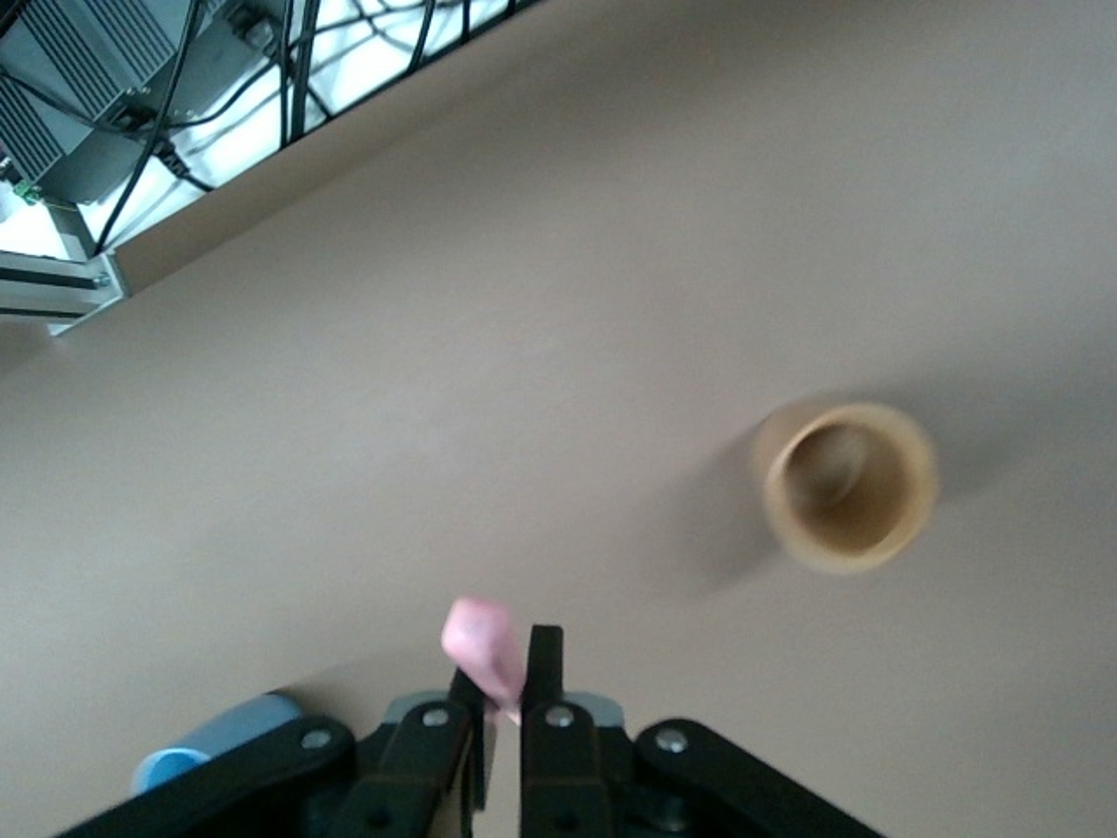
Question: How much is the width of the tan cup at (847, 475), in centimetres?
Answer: 8.9 cm

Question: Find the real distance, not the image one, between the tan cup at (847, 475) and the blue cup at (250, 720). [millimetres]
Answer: 478 mm

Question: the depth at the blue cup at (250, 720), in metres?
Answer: 0.515 m

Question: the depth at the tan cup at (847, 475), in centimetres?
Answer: 45.6 cm

